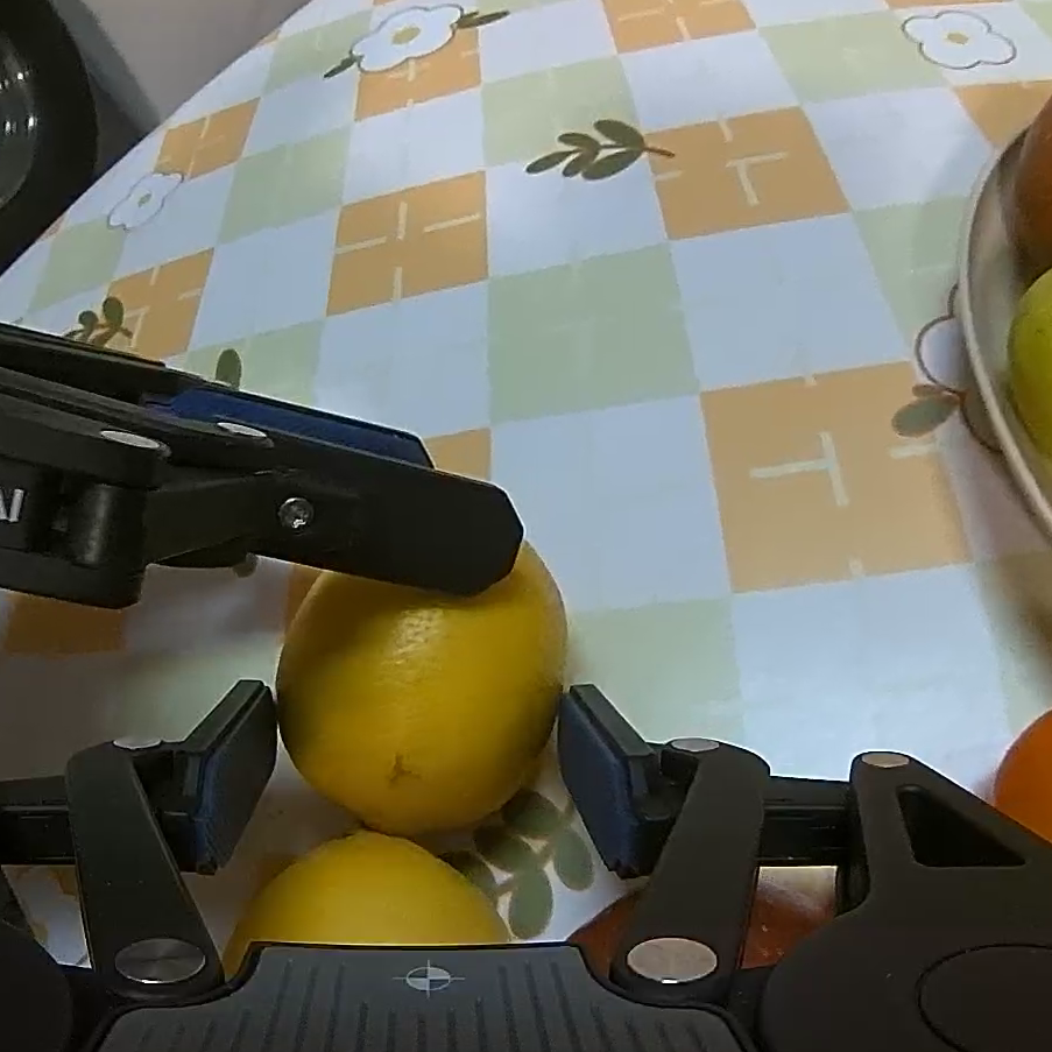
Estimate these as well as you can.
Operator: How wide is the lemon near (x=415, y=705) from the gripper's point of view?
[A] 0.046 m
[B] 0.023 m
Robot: A
